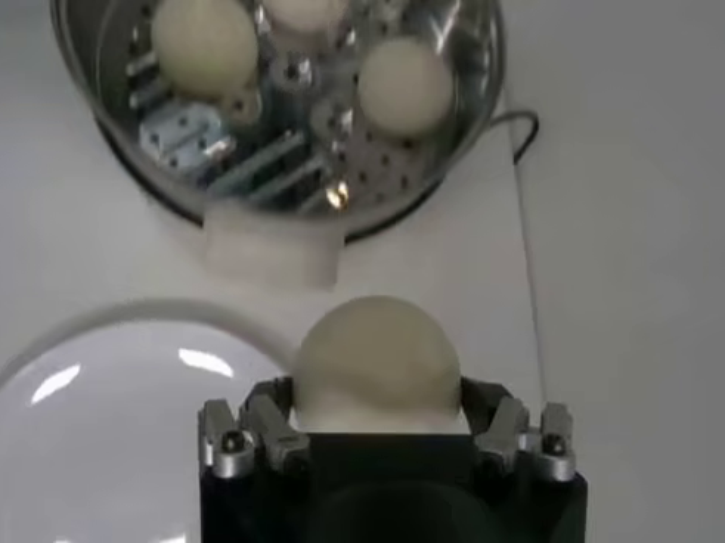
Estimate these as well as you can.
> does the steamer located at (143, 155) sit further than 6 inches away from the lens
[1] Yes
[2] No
[1]
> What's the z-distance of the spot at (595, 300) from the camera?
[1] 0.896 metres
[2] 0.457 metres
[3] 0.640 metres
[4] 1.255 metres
[2]
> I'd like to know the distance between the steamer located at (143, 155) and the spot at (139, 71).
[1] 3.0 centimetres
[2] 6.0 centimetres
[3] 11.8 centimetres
[3]
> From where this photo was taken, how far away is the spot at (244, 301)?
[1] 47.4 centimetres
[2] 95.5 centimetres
[1]
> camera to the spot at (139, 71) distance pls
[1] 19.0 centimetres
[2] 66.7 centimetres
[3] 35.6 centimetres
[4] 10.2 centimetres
[3]
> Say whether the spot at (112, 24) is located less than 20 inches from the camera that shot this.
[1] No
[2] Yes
[2]
